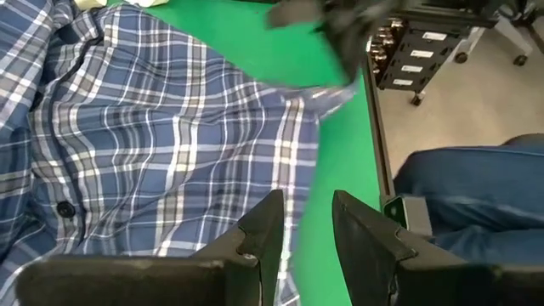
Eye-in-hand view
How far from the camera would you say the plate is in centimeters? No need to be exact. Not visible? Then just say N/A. N/A
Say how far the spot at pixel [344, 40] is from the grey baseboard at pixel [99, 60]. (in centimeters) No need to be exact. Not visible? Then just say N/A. N/A
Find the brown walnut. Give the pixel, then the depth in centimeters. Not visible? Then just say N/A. N/A
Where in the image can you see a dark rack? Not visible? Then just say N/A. [422, 52]
